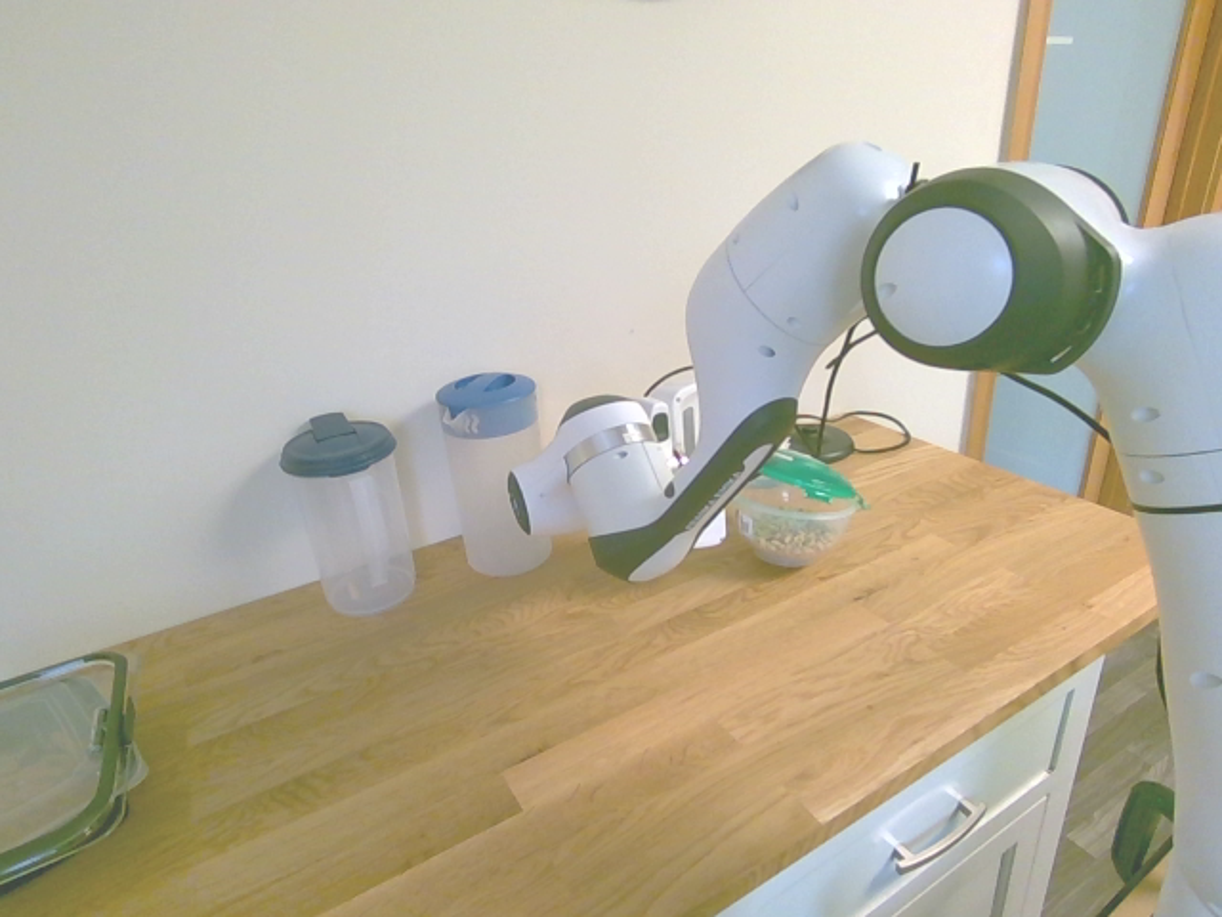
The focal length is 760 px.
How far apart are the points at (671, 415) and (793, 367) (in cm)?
29.4
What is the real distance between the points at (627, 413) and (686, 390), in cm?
14.4
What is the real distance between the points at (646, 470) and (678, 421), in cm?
16.4
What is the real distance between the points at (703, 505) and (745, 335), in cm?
15.7
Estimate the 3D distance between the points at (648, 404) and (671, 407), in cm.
2.6
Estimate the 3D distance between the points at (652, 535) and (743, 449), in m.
0.132
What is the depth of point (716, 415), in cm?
56.8
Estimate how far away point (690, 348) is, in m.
0.567
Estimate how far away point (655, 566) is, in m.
0.684
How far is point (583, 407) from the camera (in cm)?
72.3
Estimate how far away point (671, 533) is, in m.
0.650
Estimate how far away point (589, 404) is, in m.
0.724
